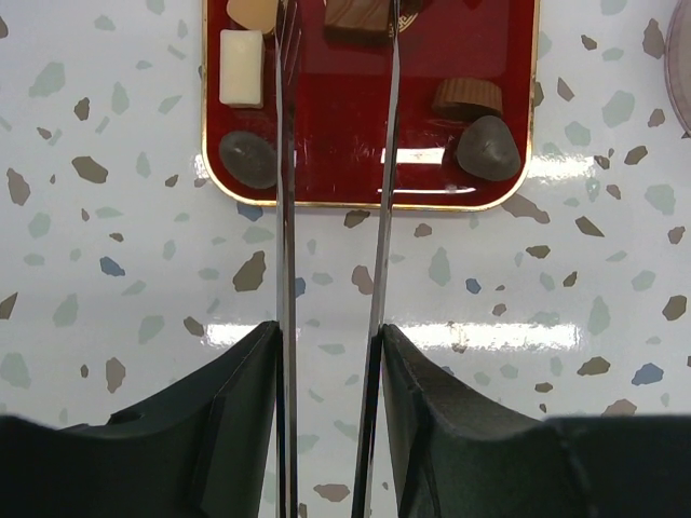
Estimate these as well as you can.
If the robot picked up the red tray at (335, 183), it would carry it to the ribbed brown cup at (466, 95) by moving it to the right in the frame.
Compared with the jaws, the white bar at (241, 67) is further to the left in the image.
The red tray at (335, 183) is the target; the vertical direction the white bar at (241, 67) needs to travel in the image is down.
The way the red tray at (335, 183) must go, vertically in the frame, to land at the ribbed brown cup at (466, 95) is up.
